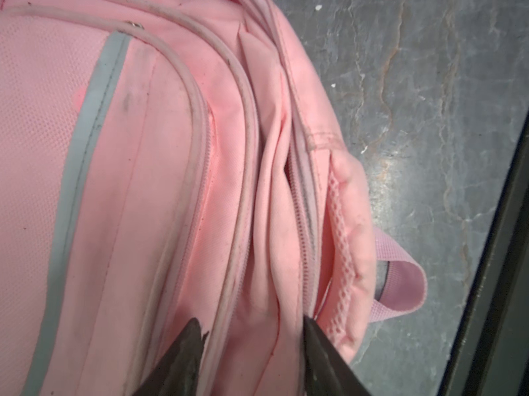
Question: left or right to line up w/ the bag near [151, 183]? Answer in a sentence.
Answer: Relative to my fingers, the bag near [151, 183] is on my left.

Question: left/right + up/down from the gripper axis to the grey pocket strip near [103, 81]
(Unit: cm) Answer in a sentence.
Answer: The in-plane displacement from the gripper axis to the grey pocket strip near [103, 81] amounts to 7.6 cm left and 8.8 cm up.

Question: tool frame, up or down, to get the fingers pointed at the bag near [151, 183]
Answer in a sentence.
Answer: In the gripper's frame, pointing straight at the bag near [151, 183] requires the gripper to move up.

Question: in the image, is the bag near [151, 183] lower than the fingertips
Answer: No.

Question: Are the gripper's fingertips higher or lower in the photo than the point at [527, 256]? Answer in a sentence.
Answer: In the photo, the gripper's fingertips appear lower than the point at [527, 256].

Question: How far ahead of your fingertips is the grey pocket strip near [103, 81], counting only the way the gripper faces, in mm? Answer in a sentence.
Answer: The forward distance from the fingertips along the gripper's axis to the grey pocket strip near [103, 81] is 69 mm.

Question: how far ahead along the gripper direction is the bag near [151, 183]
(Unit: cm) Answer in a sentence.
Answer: The along-axis distance from the fingertips to the bag near [151, 183] works out to 4.0 cm.

